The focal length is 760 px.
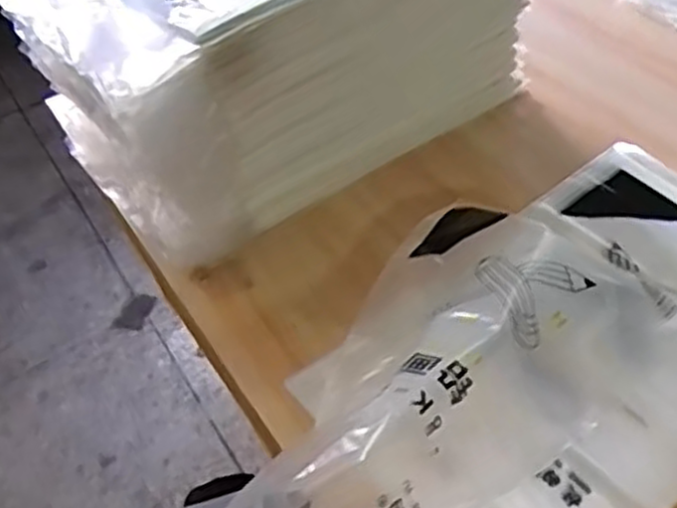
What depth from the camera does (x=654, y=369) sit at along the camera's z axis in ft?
2.038

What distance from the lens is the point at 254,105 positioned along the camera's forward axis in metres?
0.673

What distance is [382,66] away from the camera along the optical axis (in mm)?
743

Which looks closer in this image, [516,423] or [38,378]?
[516,423]

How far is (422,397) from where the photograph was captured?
0.454 meters

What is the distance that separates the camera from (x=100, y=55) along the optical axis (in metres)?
0.590

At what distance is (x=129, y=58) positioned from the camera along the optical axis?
1.938 feet

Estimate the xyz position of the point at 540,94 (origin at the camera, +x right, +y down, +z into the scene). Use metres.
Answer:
(0.243, -0.191, 0.895)

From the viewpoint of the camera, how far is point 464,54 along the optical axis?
80.5 cm

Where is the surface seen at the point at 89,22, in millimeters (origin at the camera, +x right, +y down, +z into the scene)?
(-189, -177, 583)

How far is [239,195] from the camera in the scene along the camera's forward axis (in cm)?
73.0

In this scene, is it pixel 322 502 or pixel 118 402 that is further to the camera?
pixel 118 402

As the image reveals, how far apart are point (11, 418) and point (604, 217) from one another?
52.97 inches

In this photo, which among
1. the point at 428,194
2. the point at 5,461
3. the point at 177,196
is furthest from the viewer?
the point at 5,461

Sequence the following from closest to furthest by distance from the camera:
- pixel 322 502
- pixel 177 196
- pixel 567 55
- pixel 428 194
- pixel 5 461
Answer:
pixel 322 502, pixel 177 196, pixel 428 194, pixel 567 55, pixel 5 461

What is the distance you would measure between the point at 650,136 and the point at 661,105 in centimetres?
4.6

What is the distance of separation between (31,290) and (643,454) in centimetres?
166.5

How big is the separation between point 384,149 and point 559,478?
1.306 feet

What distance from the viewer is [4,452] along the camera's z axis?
62.74 inches

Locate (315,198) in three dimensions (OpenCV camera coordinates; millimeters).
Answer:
(-24, -59, 804)

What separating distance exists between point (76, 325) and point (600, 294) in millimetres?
1421

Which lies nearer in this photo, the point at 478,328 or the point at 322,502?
the point at 322,502

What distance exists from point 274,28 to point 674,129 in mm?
502
